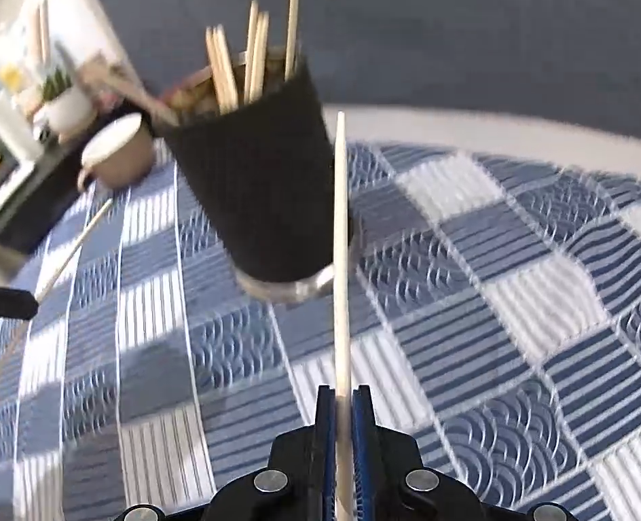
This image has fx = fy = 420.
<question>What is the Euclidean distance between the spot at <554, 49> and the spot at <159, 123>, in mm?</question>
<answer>Straight line: 351 mm.</answer>
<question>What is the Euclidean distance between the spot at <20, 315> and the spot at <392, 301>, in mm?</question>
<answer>Straight line: 279 mm.</answer>
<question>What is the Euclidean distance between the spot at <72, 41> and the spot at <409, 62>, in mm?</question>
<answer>Straight line: 621 mm.</answer>
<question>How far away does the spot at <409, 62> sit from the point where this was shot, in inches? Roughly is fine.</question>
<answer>It's roughly 16 in from the lens.</answer>
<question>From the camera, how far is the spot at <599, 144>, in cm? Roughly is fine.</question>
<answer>35 cm, roughly.</answer>
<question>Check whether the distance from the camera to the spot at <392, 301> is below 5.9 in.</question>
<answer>no</answer>
